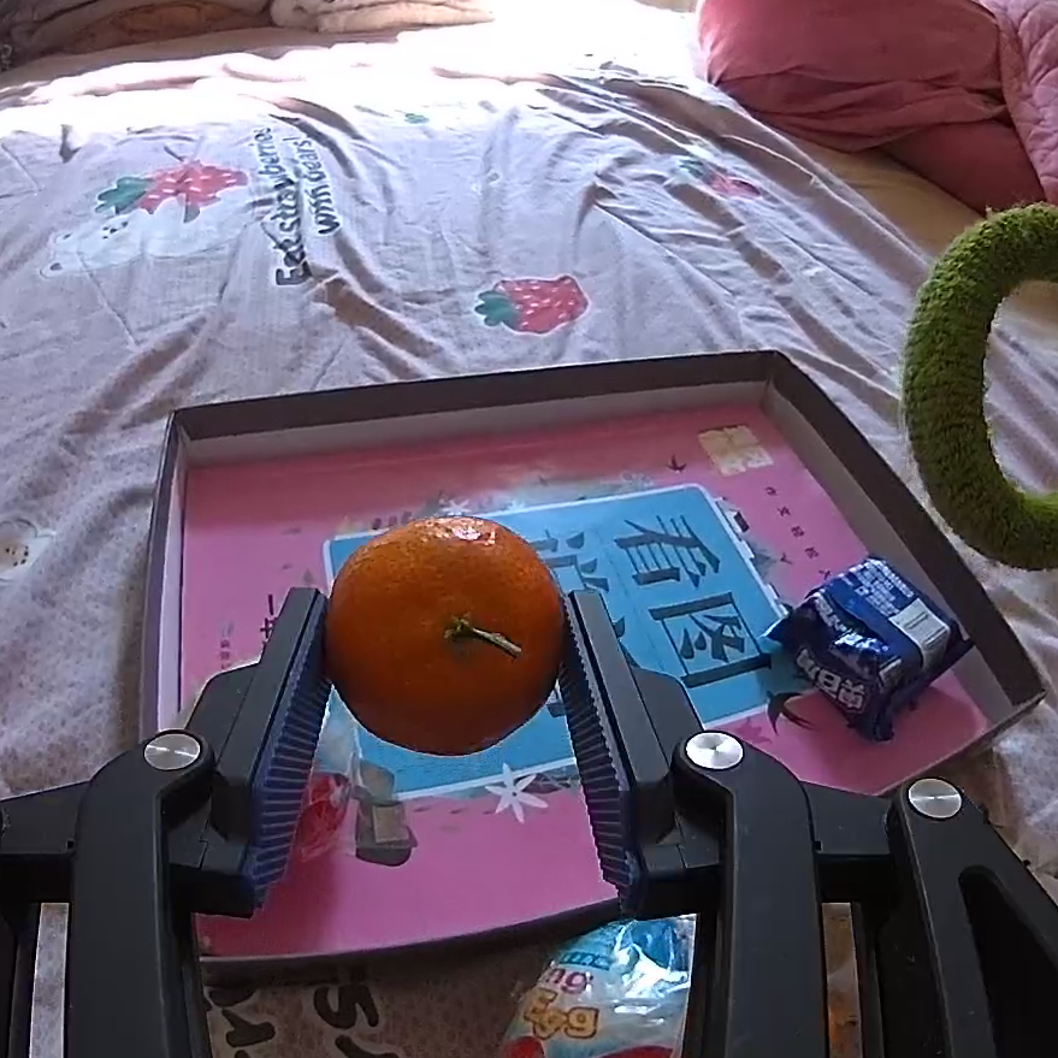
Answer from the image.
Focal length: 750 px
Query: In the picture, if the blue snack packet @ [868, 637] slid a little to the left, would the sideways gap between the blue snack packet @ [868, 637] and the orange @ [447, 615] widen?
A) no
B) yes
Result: A
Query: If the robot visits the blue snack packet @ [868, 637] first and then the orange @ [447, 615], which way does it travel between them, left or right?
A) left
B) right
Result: A
